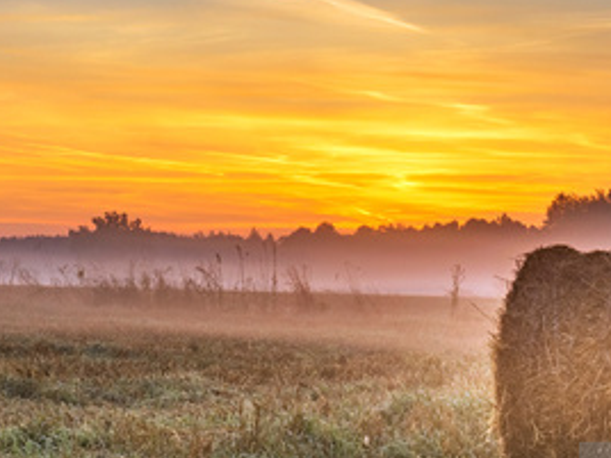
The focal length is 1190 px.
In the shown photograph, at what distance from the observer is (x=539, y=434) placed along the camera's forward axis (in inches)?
408

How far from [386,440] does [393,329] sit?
22.7 meters

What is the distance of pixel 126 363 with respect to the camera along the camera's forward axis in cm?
1786

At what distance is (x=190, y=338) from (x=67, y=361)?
253 inches

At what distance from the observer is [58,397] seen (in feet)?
45.9

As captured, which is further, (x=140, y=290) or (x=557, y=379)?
(x=140, y=290)

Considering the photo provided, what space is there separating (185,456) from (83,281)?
33465 mm

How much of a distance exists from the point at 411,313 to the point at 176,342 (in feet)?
67.5

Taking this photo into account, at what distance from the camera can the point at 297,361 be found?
19763 mm

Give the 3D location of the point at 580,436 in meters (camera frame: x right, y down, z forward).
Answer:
(2.30, 1.75, 10.32)

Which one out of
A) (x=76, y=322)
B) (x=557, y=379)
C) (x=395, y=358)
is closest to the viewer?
(x=557, y=379)

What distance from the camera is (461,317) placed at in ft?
140

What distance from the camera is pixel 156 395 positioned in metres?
14.7

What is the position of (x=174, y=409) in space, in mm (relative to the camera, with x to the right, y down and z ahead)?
(-1479, 2022, 13375)

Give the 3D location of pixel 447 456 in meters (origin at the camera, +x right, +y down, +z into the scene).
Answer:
(1.22, 1.97, 10.49)

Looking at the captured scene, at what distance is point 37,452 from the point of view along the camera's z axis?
994cm

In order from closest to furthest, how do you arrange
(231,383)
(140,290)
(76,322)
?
1. (231,383)
2. (76,322)
3. (140,290)

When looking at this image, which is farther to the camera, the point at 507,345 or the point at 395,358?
the point at 395,358

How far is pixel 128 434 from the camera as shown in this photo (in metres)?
10.5

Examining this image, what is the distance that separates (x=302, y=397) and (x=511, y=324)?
4.20m

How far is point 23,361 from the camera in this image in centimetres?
1708

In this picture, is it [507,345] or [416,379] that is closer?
[507,345]

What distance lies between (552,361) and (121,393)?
6045mm
